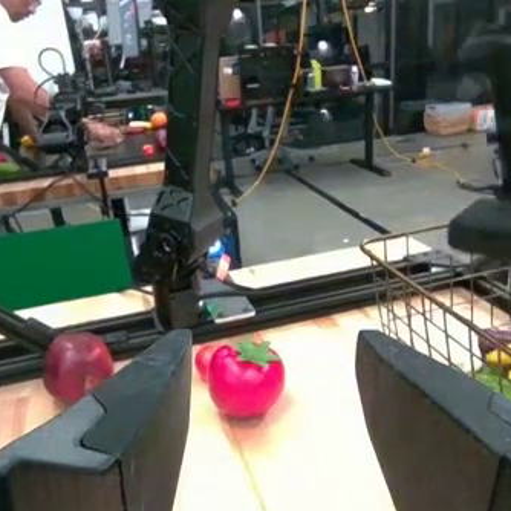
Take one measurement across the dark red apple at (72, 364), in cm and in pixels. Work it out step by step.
Physical span: about 6.8 cm
Edges: (44, 386), (102, 342)
Span in pixels = sqrt((102 - 44)^2 + (386 - 342)^2) = 73 px
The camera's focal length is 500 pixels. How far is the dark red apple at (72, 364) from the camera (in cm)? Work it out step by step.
Depth = focal length * physical span / span in pixels = 500 * 6.8 / 73 = 46.6 cm
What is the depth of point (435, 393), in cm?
7.8
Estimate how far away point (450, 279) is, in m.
0.631
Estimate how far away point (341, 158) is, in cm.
458.8
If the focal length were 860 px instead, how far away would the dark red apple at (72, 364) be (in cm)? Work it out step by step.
Depth = focal length * physical span / span in pixels = 860 * 6.8 / 73 = 80.1 cm
